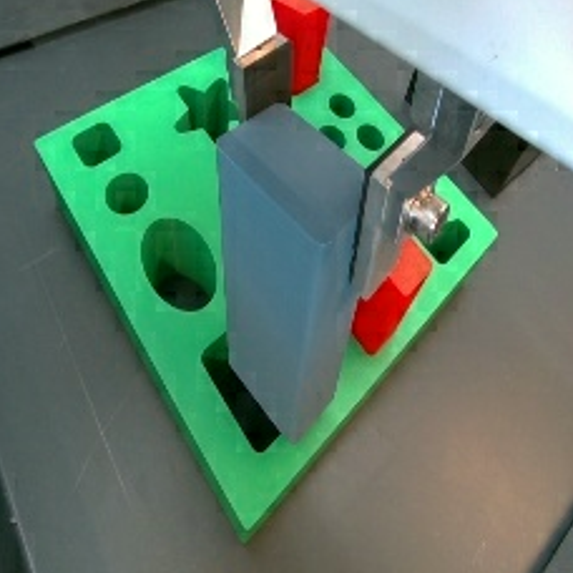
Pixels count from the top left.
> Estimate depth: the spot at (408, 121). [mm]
393 mm.
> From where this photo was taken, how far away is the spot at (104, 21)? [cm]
39.4 cm.
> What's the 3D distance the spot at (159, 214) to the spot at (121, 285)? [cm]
4.3 cm.
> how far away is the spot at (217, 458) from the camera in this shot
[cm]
19.3 cm.
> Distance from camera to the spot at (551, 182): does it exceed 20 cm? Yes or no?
Yes.
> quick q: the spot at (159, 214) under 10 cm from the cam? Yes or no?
No.
